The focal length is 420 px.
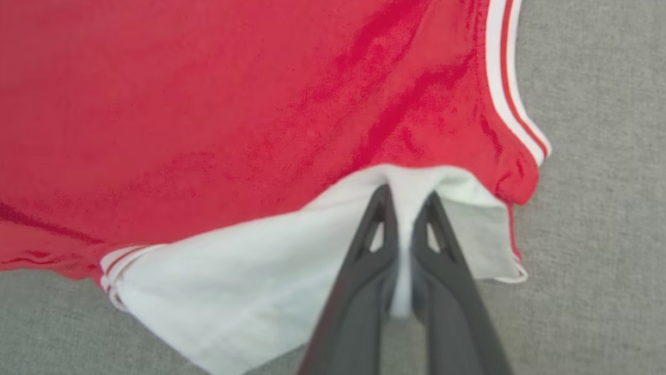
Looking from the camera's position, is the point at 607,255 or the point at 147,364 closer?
the point at 607,255

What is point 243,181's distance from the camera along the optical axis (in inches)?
7.94

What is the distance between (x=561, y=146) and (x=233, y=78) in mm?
162

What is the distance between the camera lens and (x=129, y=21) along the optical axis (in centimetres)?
23.7

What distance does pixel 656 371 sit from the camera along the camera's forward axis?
0.156 meters

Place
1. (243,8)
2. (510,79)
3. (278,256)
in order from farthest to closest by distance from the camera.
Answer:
(243,8), (510,79), (278,256)

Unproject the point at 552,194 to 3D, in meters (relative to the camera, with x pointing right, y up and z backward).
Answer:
(0.099, -0.003, -0.177)

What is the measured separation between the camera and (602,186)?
17.4 cm

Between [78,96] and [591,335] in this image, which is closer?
[591,335]

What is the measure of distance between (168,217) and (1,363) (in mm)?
99

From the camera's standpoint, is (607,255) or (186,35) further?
(186,35)

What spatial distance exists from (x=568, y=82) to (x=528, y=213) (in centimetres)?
7.0

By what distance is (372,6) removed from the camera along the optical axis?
0.214 m

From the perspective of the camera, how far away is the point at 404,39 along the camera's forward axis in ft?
0.680

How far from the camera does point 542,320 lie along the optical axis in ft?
0.551

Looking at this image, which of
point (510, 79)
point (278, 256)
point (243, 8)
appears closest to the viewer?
point (278, 256)

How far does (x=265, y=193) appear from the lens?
199 mm

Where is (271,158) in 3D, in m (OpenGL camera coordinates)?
(-0.028, 0.014, -0.202)

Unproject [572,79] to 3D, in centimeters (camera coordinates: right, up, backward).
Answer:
(11.7, 5.3, -18.8)

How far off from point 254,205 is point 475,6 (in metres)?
0.146

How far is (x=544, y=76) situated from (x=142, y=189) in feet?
0.651

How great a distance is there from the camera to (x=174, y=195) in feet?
0.676

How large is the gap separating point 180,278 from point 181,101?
4.19 inches
